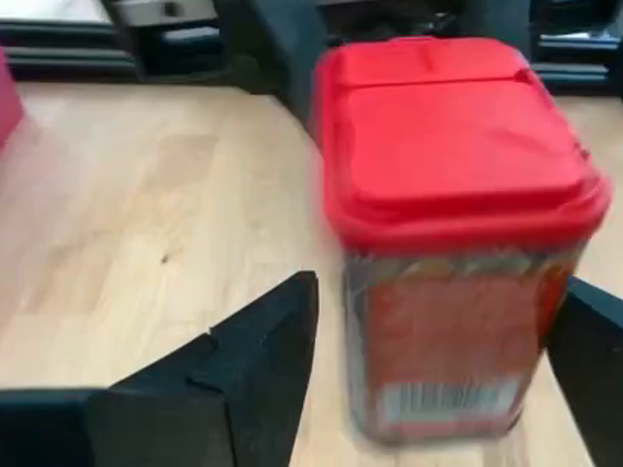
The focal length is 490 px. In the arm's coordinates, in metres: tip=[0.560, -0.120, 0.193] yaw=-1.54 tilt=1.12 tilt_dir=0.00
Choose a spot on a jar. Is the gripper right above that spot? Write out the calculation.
Jar: at (451, 227)
Where the gripper would land: (424, 286)
Offset right in the image: about -0.002 m
Offset up in the image: about -0.018 m, ignoring height (the point only appears above the landing spot because of the viewpoint)
Image right, in the arm's axes = (cos(yaw), sin(yaw)) = (cos(-1.54), sin(-1.54)) = (0.031, -1.000)
Image up, in the arm's axes = (-sin(yaw), cos(yaw)) = (1.000, 0.031)
Move = offset right * image right + offset up * image up = -0.002 * (0.031, -1.000) + (-0.018) * (1.000, 0.031) = (-0.018, 0.001) m
New position = tip + move = (0.560, -0.120) + (-0.018, 0.001) = (0.542, -0.119) m
Distance to move = sqrt((-0.018)^2 + 0.001^2) = 0.018 m
Lined up (within 0.02 m)? 0.018 < 0.02, so yes
